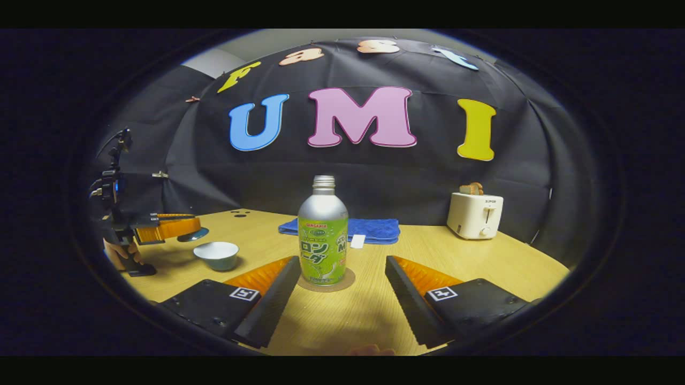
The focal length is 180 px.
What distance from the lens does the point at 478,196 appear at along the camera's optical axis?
1.122ft

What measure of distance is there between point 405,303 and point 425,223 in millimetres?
541

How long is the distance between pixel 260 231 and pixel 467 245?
626 millimetres

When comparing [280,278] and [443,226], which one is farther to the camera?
[443,226]

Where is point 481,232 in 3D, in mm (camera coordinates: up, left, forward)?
(-107, -365, 331)

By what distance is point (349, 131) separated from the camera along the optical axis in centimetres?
52.7

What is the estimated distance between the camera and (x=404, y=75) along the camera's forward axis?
1.412ft

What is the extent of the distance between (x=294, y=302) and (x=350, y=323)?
83 mm

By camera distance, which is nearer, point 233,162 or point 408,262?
point 408,262

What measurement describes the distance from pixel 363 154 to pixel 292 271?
1.600ft

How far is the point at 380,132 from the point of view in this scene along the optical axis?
50.8 cm

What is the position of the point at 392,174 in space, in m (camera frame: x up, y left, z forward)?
(0.085, -0.162, 0.542)

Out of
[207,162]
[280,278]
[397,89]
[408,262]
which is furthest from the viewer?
[207,162]

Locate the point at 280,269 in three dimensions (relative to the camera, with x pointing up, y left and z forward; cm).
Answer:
(-6.7, 5.2, 12.0)

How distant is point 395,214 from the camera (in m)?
0.581

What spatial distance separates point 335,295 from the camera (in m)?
0.200

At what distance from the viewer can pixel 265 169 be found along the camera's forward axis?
2.043 ft

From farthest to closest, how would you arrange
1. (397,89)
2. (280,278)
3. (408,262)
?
1. (397,89)
2. (408,262)
3. (280,278)

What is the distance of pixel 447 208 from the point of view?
53.0 centimetres

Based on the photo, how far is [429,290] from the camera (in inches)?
3.35

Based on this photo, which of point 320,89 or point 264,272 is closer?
point 264,272

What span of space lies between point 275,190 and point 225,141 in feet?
1.115

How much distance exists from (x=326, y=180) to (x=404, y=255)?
255 millimetres
